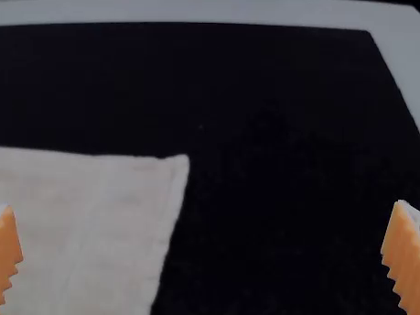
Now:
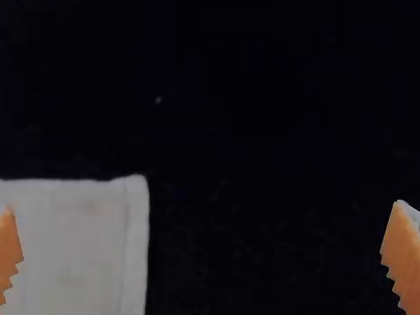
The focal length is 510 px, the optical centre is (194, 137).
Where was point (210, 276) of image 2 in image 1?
[222, 203]
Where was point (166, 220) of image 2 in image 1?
[197, 179]
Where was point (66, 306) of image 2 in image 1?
[126, 212]
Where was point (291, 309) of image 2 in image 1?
[274, 221]
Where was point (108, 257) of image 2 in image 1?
[158, 192]
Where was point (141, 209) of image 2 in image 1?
[182, 173]
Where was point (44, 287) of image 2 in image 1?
[113, 204]
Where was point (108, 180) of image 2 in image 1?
[162, 161]
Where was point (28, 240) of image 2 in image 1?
[106, 183]
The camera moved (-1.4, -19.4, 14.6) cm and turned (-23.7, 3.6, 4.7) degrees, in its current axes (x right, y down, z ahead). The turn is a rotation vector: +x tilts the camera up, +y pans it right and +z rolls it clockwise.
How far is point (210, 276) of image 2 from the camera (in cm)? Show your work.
In image 1: (222, 203)
Lens distortion: too large to triangulate
Depth ≈ 26.4 cm
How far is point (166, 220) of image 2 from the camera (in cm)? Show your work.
In image 1: (197, 179)
Lens distortion: small
With the camera's turn undone = (197, 179) rotated by (23.7, -3.6, -4.7) degrees = (158, -37)
Parallax in y = -37 − 220 = -257 px
Pixels from centre = -37 − 137 = -174 px
Depth = (focal length × move down − pixels from centre × move ahead) / parallax = (510 × (-19.4) − (-174) × 14.6) / (-257) = (-9894 − (-2540.4)) / (-257) = -7353.6 / (-257) = 28.6 cm
